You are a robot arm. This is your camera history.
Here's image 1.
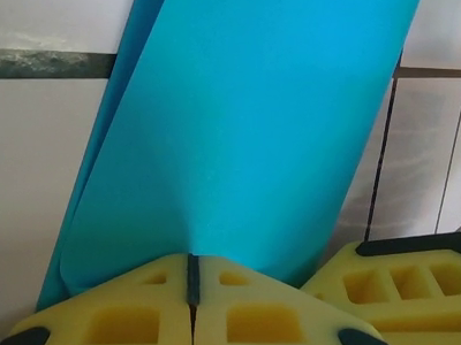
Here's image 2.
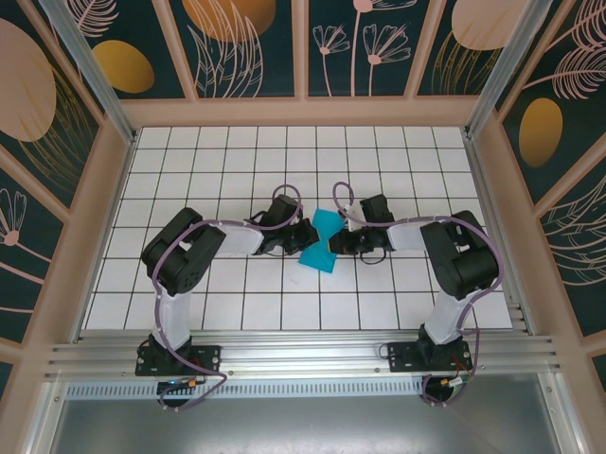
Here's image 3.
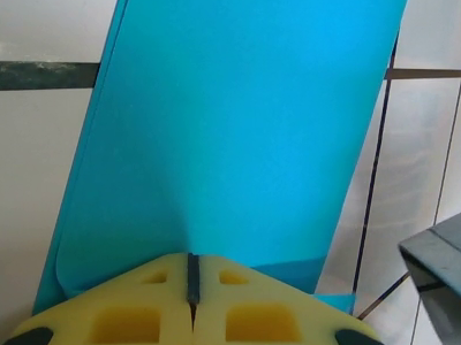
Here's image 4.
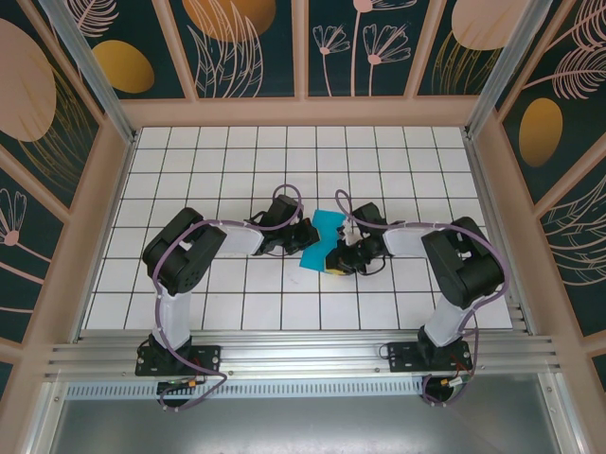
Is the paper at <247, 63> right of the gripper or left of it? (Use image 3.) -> right
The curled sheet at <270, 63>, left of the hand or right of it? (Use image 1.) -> right
